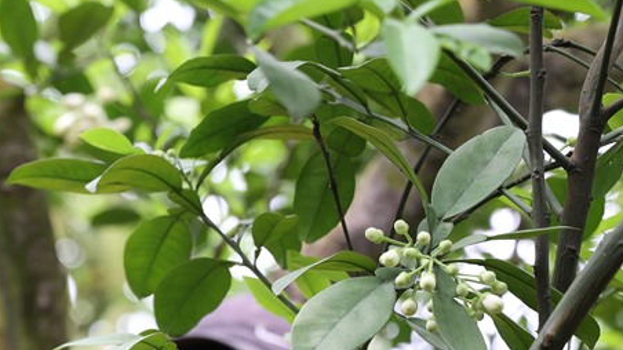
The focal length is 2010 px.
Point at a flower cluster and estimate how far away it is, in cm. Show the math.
Location: (427, 273)
Edges: (364, 234), (501, 312)
Size in pixels = sqrt((501 - 364)^2 + (312 - 234)^2) = 158 px
True size ≈ 8.9 cm
Depth = focal length * true size / size in pixels = 2010 * 8.9 / 158 = 113.2 cm
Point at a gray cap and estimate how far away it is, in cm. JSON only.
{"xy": [261, 342], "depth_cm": 179.8}
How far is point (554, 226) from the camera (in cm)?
115.1
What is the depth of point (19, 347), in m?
2.052
